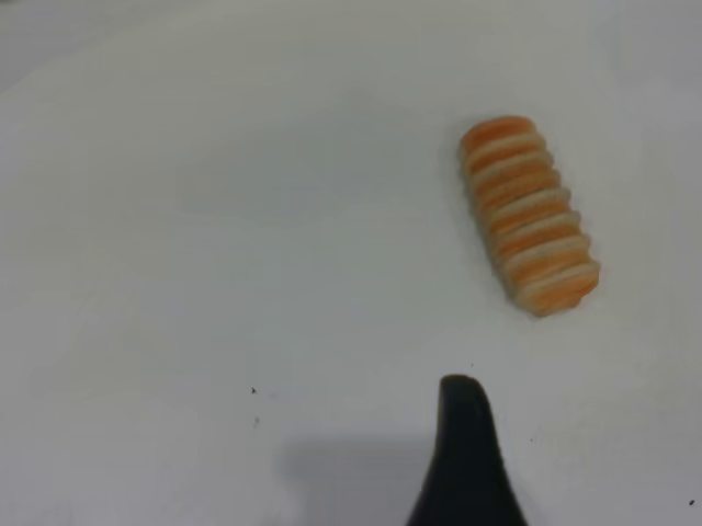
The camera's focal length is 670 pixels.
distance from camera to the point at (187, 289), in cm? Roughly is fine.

Depth: 51 centimeters.

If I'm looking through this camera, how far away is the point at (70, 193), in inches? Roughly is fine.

21 inches from the camera.

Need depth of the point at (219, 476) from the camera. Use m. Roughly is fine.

Close to 0.46 meters.

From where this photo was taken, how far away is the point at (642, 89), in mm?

Depth: 535 millimeters.

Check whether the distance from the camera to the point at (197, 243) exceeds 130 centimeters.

No.

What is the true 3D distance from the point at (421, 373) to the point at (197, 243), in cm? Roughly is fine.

Just about 20 centimeters.

